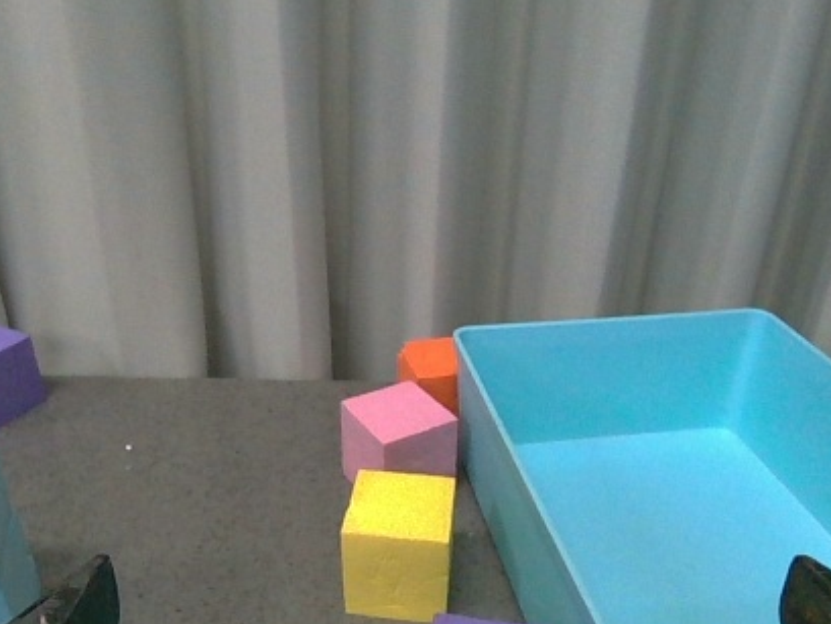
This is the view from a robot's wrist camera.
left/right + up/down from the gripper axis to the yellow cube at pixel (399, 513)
right by 9 mm, down by 208 mm
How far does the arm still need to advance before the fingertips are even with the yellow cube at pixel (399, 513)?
277 mm
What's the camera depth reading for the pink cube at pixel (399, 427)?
529 mm
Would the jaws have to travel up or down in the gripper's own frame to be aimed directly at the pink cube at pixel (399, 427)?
down
